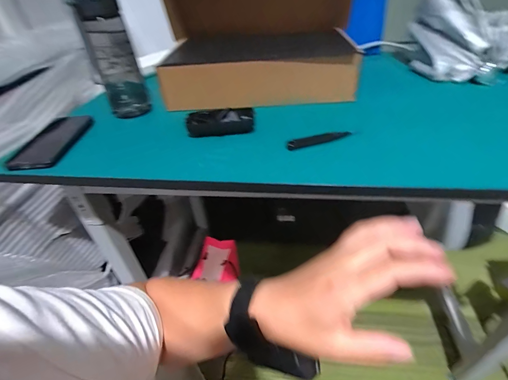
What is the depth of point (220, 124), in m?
0.457
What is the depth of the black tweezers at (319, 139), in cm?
42.0
